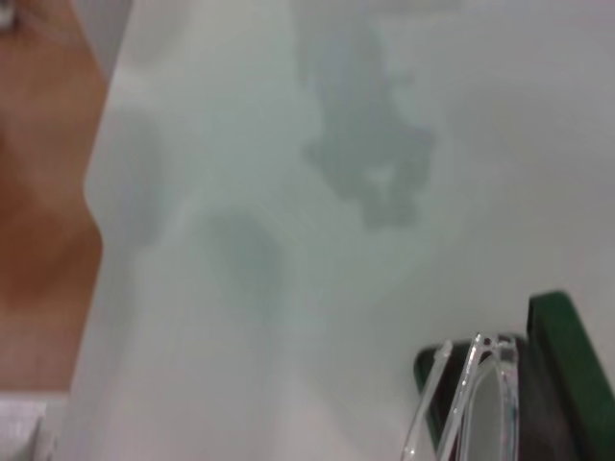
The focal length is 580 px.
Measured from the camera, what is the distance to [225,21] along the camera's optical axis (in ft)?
1.66

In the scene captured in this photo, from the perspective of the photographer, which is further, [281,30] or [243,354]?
[281,30]

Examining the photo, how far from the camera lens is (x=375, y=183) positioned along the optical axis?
41.8 centimetres

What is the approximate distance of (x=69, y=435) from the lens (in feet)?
1.05

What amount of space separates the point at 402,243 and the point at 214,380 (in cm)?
15.0

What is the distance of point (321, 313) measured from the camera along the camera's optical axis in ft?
1.19

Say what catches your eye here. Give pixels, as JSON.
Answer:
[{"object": "glasses", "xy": [473, 404]}]

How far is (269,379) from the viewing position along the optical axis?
1.111ft

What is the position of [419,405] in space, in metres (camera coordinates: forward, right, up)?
(0.329, 0.059, -0.098)

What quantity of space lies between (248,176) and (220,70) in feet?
0.36

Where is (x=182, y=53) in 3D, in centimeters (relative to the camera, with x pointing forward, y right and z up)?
(47.9, -10.8, 14.6)

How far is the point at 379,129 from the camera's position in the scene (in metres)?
0.45

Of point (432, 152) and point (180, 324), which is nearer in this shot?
point (180, 324)

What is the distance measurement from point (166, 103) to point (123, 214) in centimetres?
10.4

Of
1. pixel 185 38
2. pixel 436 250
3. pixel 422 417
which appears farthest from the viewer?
pixel 185 38

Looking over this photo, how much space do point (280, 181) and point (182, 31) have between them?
176 millimetres

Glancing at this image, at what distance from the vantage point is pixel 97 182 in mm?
409

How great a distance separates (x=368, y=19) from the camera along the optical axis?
51.4 centimetres
